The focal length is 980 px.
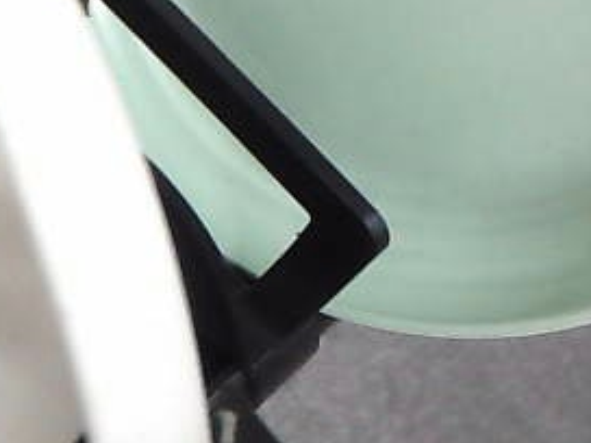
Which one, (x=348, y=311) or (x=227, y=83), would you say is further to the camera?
(x=348, y=311)

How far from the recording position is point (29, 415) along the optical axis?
0.142 meters

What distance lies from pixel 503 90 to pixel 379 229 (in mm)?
49

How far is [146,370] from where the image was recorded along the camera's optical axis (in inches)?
3.24

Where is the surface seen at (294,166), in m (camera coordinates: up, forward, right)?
(0.012, 0.211, 0.000)

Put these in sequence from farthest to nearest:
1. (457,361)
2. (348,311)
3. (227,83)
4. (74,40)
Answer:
(457,361) → (348,311) → (227,83) → (74,40)

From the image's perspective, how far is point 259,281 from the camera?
24.6 centimetres

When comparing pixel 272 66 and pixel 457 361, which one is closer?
pixel 272 66

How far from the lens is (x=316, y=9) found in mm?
248

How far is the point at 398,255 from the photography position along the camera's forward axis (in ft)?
0.806

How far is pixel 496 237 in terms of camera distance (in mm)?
239

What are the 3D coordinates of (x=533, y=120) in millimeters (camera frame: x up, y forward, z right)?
(23, 231, 53)

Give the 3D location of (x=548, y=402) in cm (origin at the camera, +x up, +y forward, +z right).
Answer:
(-5.0, 28.8, 7.0)

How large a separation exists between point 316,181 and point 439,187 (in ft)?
0.147

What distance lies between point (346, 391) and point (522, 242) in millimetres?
70

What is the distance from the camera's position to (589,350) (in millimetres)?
296

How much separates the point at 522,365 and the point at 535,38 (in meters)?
0.104

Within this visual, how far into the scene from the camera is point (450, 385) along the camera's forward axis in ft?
0.931

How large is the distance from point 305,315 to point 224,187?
4.0 cm

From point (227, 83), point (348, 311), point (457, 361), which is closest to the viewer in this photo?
point (227, 83)

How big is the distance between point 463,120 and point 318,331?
0.218 ft

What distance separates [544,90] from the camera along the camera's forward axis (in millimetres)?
229

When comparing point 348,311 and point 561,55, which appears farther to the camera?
point 348,311
